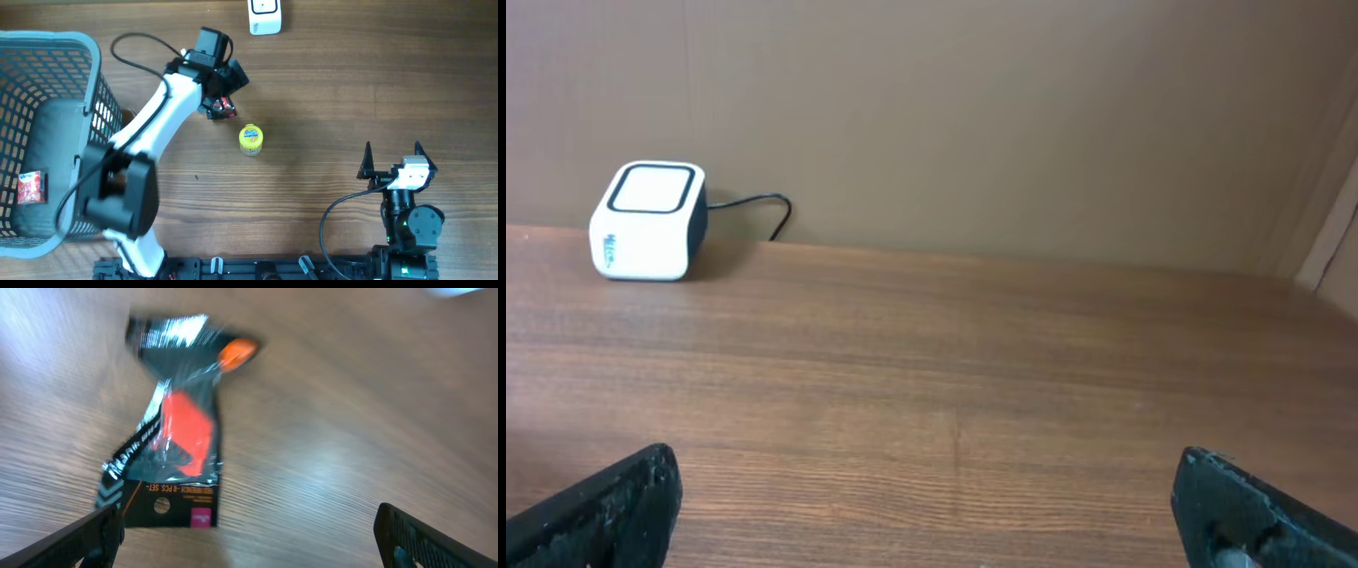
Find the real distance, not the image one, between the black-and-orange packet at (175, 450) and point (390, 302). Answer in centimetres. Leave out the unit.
22.4
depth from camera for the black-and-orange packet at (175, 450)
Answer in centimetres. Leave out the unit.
17.6
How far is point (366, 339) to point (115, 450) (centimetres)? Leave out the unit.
22.1
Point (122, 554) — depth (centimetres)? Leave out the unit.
17.9
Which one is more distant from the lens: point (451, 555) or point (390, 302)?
point (390, 302)
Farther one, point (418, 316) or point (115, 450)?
point (418, 316)
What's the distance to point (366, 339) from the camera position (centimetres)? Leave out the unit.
22.1
